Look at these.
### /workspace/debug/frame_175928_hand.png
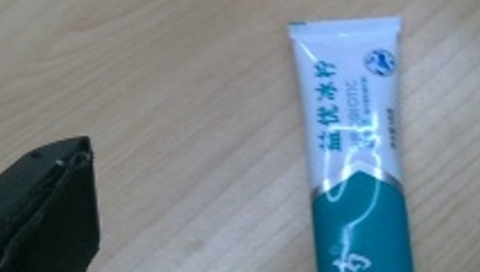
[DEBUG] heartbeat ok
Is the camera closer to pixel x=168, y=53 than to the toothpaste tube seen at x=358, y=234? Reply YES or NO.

NO.

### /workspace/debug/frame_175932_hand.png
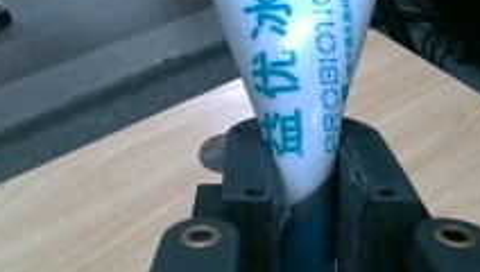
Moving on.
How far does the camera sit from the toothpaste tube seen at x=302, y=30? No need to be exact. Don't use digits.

Eighty-one millimetres.

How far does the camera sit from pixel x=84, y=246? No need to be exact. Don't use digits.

Three hundred eighty-four millimetres.

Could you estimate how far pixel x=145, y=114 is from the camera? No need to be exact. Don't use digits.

One thousand four hundred twenty-five millimetres.

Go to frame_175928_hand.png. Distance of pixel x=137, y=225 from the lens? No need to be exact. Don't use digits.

Two hundred seventeen millimetres.

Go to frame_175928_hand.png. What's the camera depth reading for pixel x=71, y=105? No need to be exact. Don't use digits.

Two hundred thirty-nine millimetres.

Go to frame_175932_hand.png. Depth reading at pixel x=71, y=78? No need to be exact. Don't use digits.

One thousand five hundred sixty-six millimetres.

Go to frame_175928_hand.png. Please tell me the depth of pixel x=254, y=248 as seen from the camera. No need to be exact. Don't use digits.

Two hundred two millimetres.

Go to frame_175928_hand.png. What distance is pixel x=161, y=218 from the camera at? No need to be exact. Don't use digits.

Two hundred fifteen millimetres.

